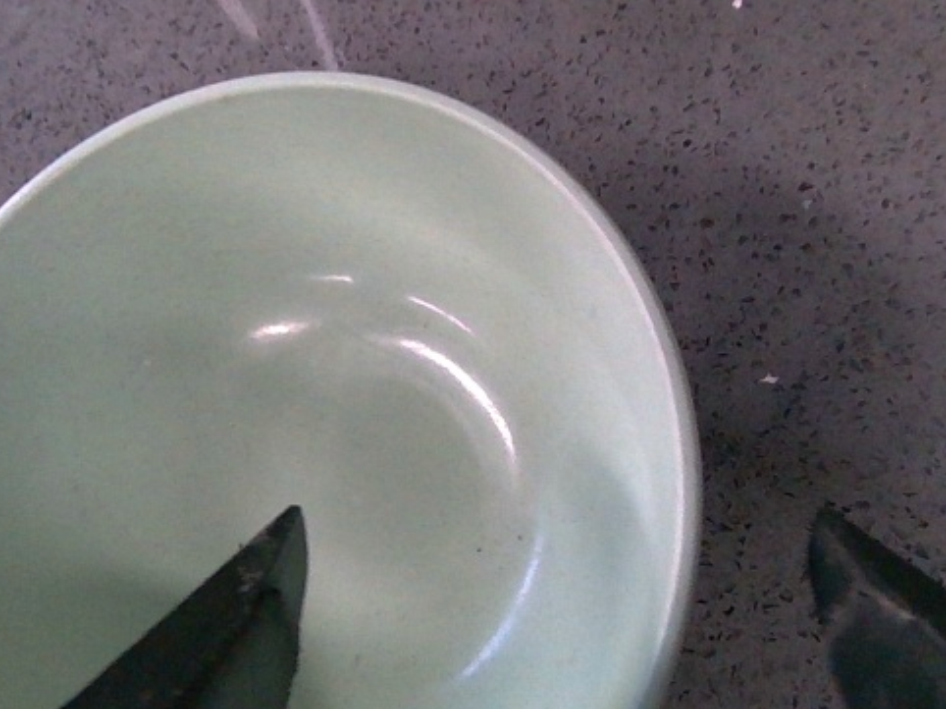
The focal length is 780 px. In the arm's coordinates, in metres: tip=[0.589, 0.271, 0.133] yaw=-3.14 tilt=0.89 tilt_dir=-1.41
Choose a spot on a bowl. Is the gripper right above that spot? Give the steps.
Bowl: at (263, 460)
Going straight down, the gripper lands at: (569, 565)
Error right in the image ≈ -0.069 m
Error up in the image ≈ 0.023 m
Image right, in the arm's axes = (cos(yaw), sin(yaw)) = (cos(-3.14), sin(-3.14)) = (-1.000, -0.002)
Image up, in the arm's axes = (-sin(yaw), cos(yaw)) = (0.002, -1.000)
Move = error right * image right + error up * image up = -0.069 * (-1.000, -0.002) + 0.023 * (0.002, -1.000) = (0.069, -0.023) m
New position = tip + move = (0.589, 0.271) + (0.069, -0.023) = (0.658, 0.248) m
Length of the move = sqrt(0.069^2 + (-0.023)^2) = 0.073 m
Lined up (within 0.02 m)? 0.073 >= 0.02, so no
